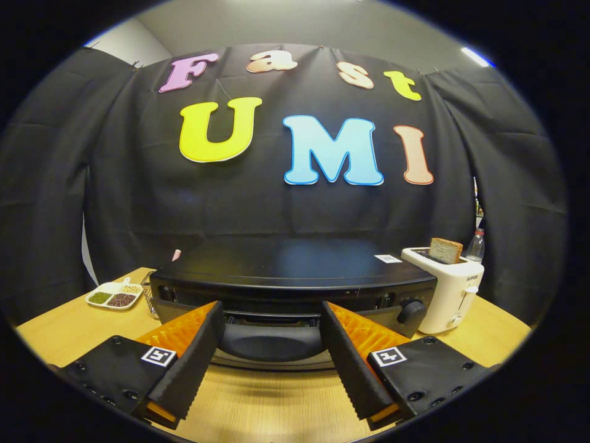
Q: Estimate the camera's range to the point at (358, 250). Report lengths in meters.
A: 0.307 m
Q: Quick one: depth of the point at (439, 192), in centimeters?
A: 69.3 cm
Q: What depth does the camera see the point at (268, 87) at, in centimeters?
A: 61.7 cm
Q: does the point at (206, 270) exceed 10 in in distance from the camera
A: Nope
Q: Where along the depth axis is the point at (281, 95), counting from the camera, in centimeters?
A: 62.2 cm
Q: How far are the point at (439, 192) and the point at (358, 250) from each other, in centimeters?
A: 67.5 cm
